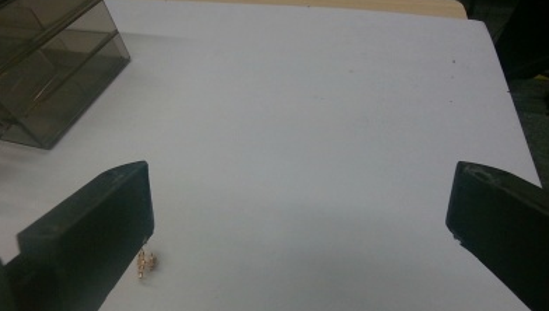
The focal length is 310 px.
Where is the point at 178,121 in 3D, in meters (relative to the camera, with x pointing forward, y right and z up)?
(0.273, -0.086, 0.031)

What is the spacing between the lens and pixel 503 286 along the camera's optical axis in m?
0.179

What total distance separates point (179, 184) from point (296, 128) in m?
0.106

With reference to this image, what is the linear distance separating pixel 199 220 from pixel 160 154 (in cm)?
7.3

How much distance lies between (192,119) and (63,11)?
13.4 cm

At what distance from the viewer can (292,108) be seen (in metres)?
0.277

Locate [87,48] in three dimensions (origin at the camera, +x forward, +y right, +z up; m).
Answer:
(0.272, -0.171, 0.098)

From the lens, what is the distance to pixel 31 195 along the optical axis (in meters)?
0.229

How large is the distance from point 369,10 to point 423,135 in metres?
0.210

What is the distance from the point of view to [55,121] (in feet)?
0.836

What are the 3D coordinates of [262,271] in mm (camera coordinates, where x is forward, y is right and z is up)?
(188, -7, -71)

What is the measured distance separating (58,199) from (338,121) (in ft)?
0.757

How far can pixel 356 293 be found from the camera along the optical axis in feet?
0.584

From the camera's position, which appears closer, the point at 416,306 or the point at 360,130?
the point at 416,306

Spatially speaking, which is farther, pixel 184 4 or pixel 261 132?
pixel 184 4

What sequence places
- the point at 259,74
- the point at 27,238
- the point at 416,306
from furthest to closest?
the point at 259,74
the point at 416,306
the point at 27,238

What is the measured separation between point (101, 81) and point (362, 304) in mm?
297

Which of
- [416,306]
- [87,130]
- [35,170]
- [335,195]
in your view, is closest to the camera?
[416,306]

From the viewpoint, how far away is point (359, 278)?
18.4 centimetres

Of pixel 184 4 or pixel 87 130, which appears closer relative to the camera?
pixel 87 130

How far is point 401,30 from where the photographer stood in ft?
1.149

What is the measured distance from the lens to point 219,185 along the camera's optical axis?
0.749 feet

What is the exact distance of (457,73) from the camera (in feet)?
0.981
